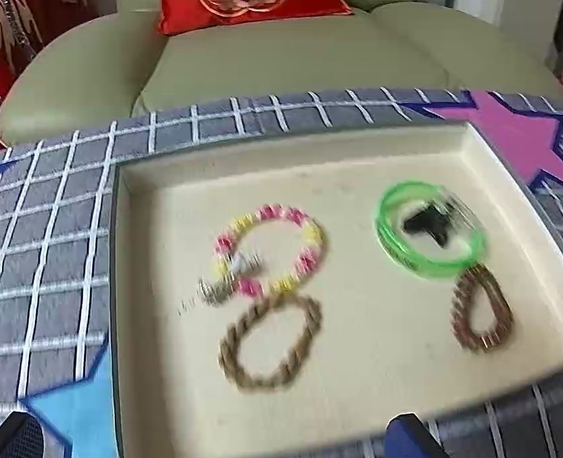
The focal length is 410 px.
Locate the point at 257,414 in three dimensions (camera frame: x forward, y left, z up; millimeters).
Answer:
(196, 11, -94)

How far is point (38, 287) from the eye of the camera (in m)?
0.245

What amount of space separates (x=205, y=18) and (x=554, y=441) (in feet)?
2.898

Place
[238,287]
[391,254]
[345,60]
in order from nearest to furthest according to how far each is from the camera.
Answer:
[238,287] < [391,254] < [345,60]

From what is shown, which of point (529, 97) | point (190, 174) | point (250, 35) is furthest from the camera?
point (250, 35)

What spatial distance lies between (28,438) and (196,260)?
0.184 meters

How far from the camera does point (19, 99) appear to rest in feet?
1.780

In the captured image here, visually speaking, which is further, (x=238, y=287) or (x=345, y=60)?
(x=345, y=60)

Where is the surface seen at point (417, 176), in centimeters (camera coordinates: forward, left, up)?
(31.9, -11.0, 4.4)

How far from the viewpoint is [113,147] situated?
348mm

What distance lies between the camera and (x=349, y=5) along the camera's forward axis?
0.937 meters

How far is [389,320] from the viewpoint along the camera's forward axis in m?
0.234

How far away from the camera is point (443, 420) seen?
19.8 cm

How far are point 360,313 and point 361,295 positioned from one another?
12 millimetres

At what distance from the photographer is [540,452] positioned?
0.599ft

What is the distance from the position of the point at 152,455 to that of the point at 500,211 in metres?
0.299

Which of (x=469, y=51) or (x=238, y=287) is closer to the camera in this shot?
(x=238, y=287)

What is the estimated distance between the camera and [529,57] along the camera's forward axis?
0.634 meters

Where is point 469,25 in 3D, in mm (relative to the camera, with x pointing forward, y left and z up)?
(726, -401, 431)

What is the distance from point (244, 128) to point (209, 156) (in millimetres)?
74

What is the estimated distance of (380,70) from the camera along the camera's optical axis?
0.619m

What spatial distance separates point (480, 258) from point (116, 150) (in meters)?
0.308

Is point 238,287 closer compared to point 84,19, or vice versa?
point 238,287
